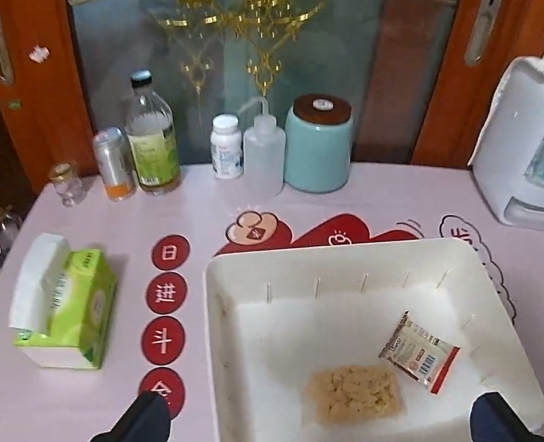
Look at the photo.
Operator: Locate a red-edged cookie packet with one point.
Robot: x=419, y=352
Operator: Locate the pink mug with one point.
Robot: not in the image
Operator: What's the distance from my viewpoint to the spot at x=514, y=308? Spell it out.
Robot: forty-three centimetres
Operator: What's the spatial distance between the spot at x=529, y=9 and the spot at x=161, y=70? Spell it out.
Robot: sixty-one centimetres
